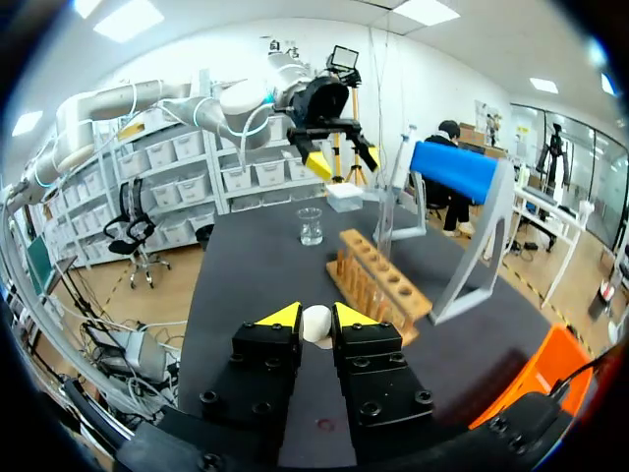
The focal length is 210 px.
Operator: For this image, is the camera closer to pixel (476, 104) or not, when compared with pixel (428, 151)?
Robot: No.
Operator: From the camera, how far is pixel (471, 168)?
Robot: 24.8 centimetres.
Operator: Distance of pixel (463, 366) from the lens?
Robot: 20.6 centimetres.
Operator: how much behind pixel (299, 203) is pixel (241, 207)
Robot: 123.6 centimetres.
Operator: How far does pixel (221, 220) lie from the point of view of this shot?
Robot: 73.5 centimetres.
